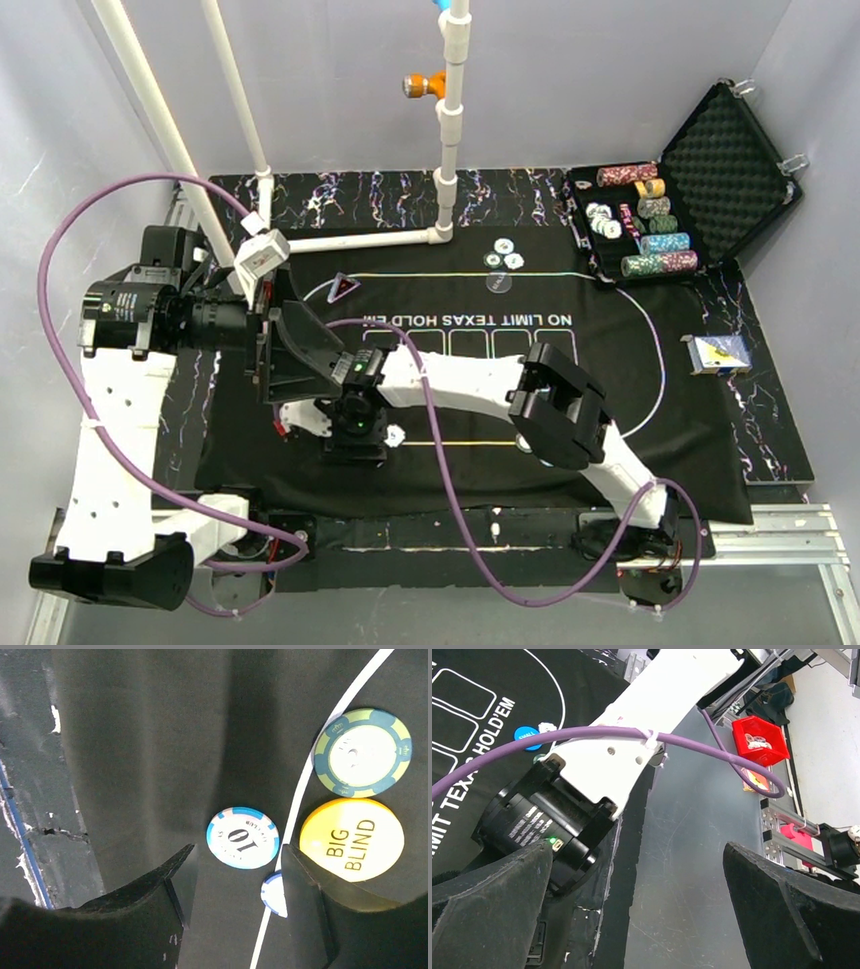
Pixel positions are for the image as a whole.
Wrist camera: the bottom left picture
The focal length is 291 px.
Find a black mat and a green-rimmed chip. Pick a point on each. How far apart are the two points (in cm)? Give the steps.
Black mat: at (147, 749), depth ≈ 14.2 cm
Green-rimmed chip: at (362, 753), depth ≈ 12.4 cm
Gap across the image ≈ 9.9 cm
Depth gap = 14.2 - 12.4 = 1.8 cm
Straight-line distance = sqrt(gap across the image^2 + depth gap^2) = sqrt(9.9^2 + 1.8^2) = 10.1 cm
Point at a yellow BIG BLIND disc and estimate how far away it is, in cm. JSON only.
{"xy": [352, 839], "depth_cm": 14.7}
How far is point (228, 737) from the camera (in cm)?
13.2
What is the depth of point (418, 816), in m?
0.137
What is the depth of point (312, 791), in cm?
13.9
